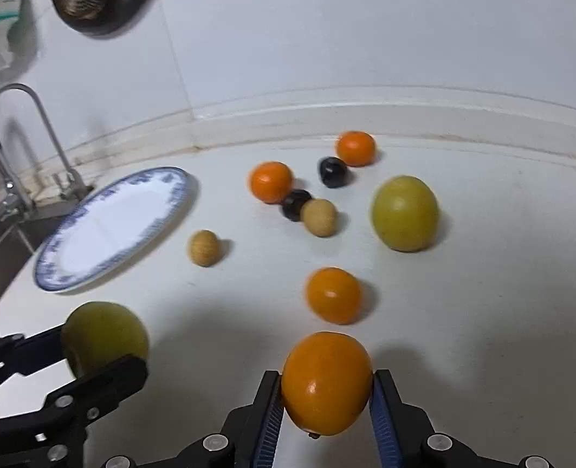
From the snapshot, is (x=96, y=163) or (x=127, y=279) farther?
(x=96, y=163)

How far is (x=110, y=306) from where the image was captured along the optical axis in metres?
0.146

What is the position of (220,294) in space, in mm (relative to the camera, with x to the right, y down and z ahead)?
(-47, 41, 229)

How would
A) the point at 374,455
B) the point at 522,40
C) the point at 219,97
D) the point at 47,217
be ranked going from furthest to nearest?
the point at 47,217
the point at 219,97
the point at 522,40
the point at 374,455

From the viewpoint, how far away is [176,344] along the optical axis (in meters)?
0.201

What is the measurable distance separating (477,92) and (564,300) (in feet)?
0.883

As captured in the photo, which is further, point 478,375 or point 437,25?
point 437,25

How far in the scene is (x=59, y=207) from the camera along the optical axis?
54.4cm

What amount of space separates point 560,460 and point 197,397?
0.197 meters

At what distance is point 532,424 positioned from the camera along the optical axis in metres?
0.109

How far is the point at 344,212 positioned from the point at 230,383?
0.164 m

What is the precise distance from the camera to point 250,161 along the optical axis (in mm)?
399

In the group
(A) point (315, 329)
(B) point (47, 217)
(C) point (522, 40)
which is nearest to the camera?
(A) point (315, 329)

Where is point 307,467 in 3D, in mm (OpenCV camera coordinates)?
(6, 105, 125)

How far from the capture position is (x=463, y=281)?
19.1cm

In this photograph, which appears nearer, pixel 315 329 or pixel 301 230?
pixel 315 329

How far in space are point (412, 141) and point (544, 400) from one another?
12.42 inches

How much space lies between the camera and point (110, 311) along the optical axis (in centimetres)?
14.3

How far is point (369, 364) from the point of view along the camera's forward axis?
0.103 meters

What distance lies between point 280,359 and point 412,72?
338mm

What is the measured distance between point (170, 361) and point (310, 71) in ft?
1.145

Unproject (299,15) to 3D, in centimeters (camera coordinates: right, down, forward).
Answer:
(0.6, -25.9, 33.4)

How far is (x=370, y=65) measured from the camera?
34.9cm
